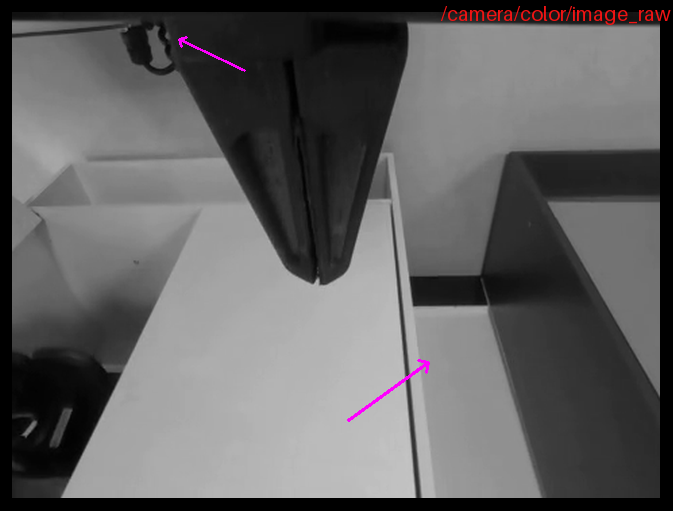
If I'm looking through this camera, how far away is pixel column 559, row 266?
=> 54.5 centimetres
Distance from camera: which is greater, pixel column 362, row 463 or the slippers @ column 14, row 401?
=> The slippers @ column 14, row 401
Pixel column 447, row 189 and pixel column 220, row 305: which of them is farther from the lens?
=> Pixel column 447, row 189
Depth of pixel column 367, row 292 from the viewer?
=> 49.4 centimetres
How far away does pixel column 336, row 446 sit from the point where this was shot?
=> 36.6 centimetres
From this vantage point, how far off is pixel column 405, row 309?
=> 46.7 centimetres
